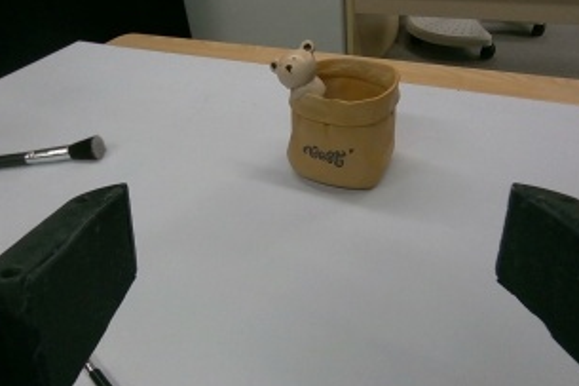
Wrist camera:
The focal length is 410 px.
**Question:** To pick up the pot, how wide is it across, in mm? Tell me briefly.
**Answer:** Just about 73 millimetres.

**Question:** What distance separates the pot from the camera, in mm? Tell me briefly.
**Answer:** Around 277 millimetres.

